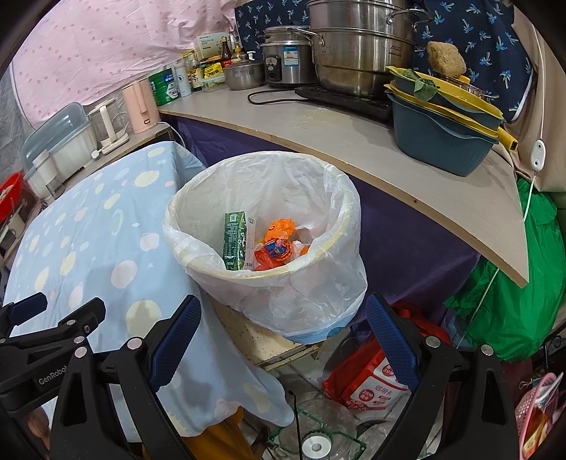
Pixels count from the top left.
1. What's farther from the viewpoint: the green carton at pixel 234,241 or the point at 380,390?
The point at 380,390
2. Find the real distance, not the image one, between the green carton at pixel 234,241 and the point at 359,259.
21.0 centimetres
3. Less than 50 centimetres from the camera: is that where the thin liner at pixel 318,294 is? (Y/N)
Y
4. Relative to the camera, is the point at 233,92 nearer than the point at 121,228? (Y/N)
N
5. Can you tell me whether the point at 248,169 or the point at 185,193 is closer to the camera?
The point at 185,193
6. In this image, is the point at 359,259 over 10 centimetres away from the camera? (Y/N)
Y
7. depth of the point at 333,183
30.3 centimetres
